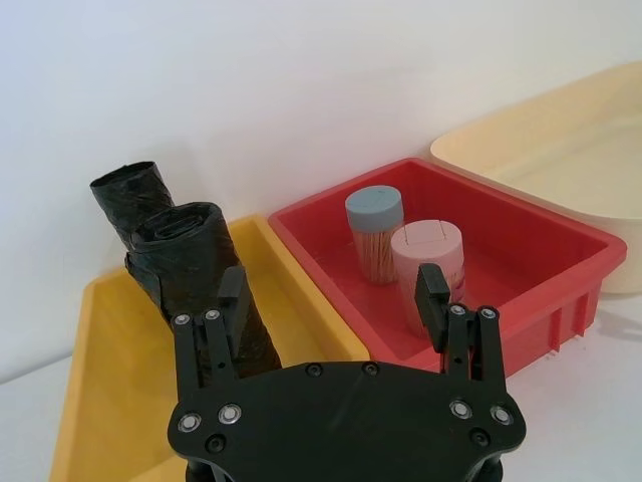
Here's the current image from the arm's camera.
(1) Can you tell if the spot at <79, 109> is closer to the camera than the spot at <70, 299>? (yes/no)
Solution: Yes.
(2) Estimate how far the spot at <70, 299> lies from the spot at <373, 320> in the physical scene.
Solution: As the crow flies, the spot at <373, 320> to the spot at <70, 299> is 30.3 centimetres.
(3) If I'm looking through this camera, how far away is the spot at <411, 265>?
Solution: Looking through the camera, the spot at <411, 265> is about 27.9 centimetres away.
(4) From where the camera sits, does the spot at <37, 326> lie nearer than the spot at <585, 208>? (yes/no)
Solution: Yes.
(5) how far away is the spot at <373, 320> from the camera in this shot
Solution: Seen from the camera, the spot at <373, 320> lies at a depth of 35.1 centimetres.
